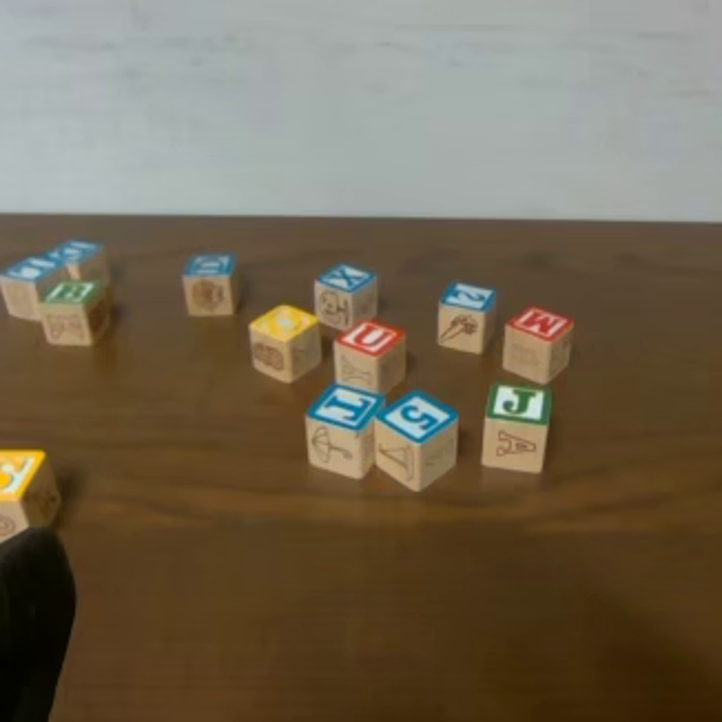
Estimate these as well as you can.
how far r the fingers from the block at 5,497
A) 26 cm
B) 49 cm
A
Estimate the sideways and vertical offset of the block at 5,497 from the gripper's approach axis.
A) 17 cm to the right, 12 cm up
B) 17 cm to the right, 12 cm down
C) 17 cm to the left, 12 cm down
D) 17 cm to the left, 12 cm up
C
